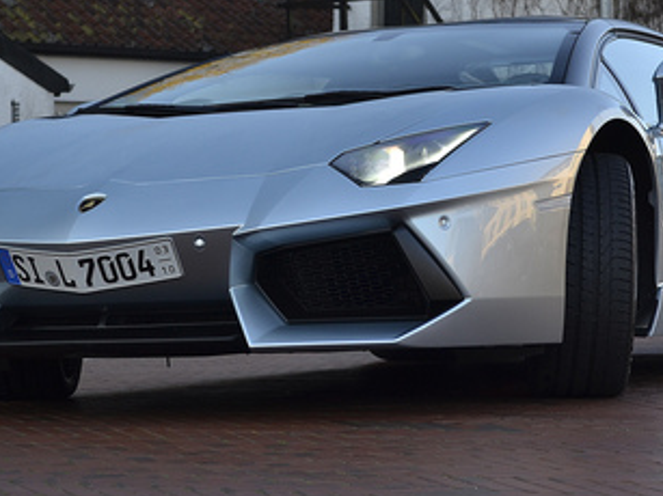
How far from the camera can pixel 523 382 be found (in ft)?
23.9

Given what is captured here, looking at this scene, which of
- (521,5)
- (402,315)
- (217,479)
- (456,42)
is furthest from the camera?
(521,5)

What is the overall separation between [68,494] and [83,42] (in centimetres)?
2024

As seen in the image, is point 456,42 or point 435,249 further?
point 456,42

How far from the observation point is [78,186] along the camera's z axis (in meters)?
6.16

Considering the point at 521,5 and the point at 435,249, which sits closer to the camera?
the point at 435,249

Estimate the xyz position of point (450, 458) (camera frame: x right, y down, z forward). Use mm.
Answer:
(321, 568, 5385)

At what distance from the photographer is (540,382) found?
21.8 ft

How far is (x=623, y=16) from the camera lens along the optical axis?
2520 centimetres

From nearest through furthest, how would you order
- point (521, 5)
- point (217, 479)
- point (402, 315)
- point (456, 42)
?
point (217, 479), point (402, 315), point (456, 42), point (521, 5)

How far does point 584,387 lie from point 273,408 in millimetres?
1069

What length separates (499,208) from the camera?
5.98 meters

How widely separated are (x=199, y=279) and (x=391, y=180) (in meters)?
0.64

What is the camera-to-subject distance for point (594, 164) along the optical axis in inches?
255

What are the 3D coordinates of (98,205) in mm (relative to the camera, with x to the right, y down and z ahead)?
(-702, -127, 6022)

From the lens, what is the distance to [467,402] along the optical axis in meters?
6.83

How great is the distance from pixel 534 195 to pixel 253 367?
325 centimetres

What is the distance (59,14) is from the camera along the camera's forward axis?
2503 cm

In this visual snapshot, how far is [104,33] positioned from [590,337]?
19.2m

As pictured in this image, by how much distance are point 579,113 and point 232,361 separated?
3.62m

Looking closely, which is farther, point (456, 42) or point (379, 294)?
point (456, 42)

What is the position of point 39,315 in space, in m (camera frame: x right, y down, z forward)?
(-0.90, 0.21, 6.17)

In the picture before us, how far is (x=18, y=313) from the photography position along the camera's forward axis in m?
6.18
